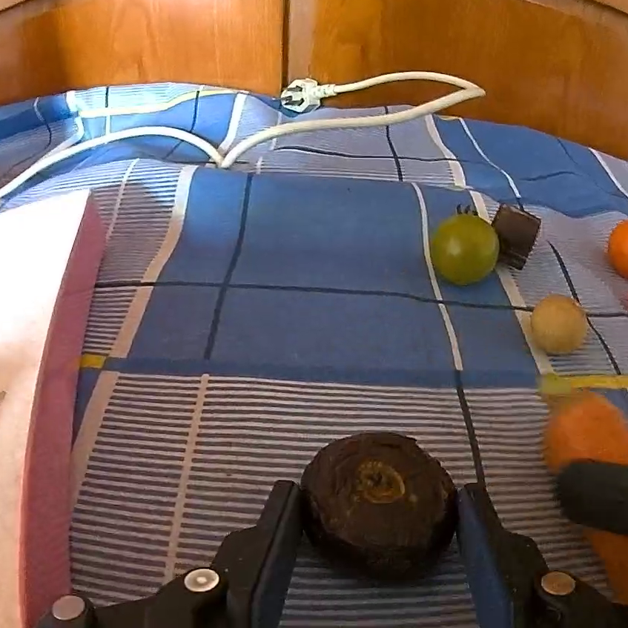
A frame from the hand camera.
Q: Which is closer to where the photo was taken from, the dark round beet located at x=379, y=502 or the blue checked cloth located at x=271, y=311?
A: the dark round beet
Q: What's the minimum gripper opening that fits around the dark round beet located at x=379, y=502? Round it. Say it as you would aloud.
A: four centimetres
